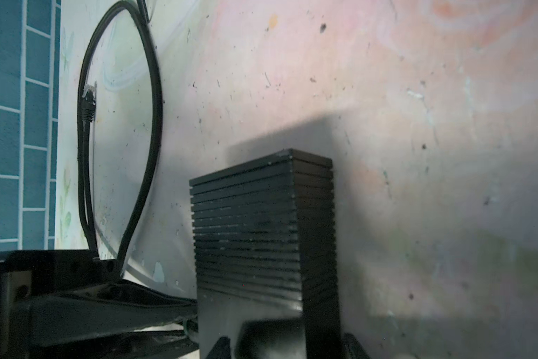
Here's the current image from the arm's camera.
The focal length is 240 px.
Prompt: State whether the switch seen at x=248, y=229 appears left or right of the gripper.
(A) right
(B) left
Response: B

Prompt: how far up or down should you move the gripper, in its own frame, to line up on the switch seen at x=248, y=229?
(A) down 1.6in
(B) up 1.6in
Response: B

